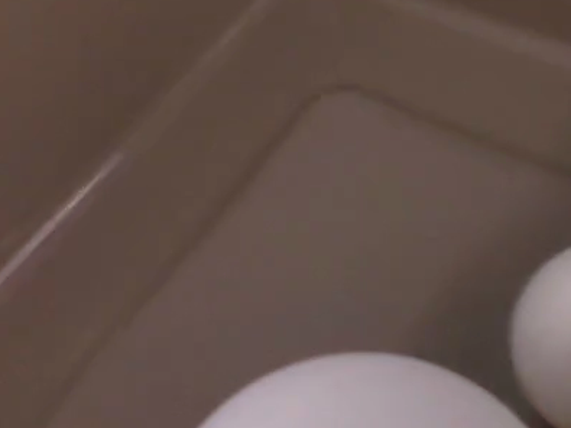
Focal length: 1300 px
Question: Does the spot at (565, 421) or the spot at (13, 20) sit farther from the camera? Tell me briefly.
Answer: Farther: the spot at (13, 20)

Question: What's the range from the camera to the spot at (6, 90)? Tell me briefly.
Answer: 316 mm.

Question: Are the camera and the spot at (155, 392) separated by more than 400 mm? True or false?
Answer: false

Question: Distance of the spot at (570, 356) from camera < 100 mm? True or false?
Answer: false

